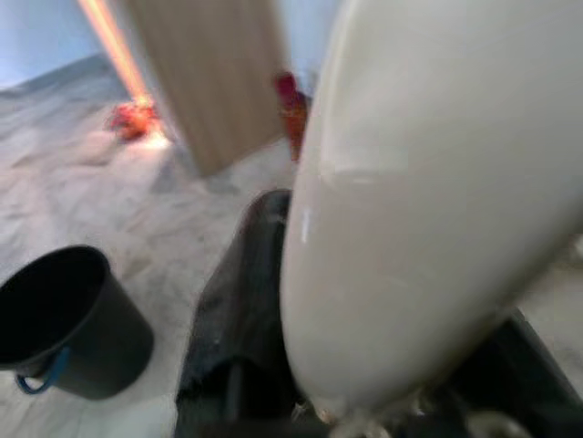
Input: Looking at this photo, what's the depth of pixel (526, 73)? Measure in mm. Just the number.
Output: 60
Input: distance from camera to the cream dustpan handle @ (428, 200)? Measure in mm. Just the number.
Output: 67
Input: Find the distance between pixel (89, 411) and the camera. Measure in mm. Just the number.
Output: 859
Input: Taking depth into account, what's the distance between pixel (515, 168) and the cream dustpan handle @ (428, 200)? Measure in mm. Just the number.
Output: 15
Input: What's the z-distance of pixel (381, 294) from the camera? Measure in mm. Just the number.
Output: 72
